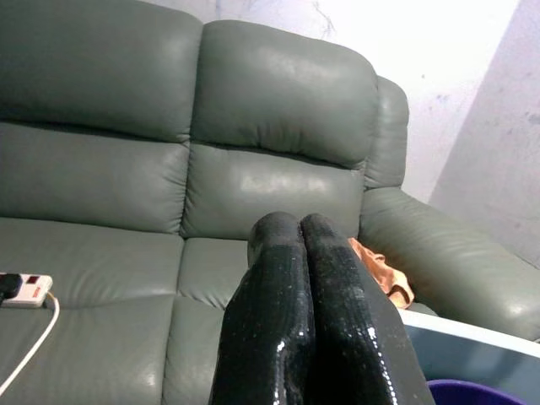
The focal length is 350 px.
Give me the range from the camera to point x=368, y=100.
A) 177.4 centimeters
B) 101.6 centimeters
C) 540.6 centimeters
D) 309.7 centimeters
B) 101.6 centimeters
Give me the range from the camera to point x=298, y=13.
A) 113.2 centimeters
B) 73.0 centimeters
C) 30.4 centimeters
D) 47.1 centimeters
A) 113.2 centimeters
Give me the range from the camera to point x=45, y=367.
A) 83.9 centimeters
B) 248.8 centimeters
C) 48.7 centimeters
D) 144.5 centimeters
C) 48.7 centimeters
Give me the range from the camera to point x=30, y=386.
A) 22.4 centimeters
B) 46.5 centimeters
B) 46.5 centimeters
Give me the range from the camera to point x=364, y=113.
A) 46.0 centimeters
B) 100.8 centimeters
B) 100.8 centimeters
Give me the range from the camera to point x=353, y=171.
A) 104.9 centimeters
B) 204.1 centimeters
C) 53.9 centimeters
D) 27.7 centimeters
A) 104.9 centimeters
